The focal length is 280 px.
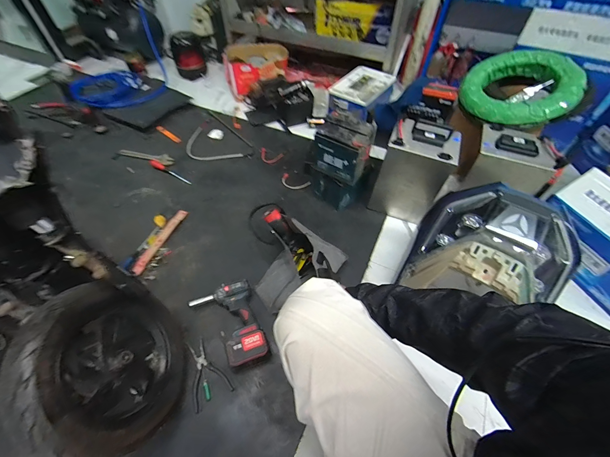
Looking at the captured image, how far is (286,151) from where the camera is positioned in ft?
4.441

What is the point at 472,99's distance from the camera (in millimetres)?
1054

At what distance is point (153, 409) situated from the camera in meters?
0.666

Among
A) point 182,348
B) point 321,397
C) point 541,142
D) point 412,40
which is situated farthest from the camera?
point 412,40

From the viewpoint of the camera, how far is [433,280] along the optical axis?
0.835 meters

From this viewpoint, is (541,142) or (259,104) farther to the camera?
(259,104)

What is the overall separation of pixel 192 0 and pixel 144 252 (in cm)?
196.7

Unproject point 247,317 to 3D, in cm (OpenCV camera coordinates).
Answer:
(-17.9, 27.6, 87.5)

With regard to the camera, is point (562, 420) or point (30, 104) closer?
point (562, 420)

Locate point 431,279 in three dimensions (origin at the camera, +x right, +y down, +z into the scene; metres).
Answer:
(0.377, 0.152, 0.837)

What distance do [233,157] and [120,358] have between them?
96.3cm

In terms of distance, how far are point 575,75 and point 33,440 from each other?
5.581ft

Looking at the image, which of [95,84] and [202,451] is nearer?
[202,451]

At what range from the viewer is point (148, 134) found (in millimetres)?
1426

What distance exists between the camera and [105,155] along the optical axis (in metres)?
1.336

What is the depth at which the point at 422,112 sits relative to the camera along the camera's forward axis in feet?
3.854

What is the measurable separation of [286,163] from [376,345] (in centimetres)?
104.6

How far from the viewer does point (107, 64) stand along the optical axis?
194.4 centimetres

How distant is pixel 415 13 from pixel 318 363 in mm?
1728

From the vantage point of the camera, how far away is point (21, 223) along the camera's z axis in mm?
531

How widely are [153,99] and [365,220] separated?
4.618 feet

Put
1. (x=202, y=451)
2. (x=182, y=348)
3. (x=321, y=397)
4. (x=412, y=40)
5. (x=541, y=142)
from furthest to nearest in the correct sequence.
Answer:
(x=412, y=40) → (x=541, y=142) → (x=182, y=348) → (x=202, y=451) → (x=321, y=397)

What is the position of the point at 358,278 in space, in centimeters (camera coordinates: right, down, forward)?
(19.1, 18.0, 100.8)
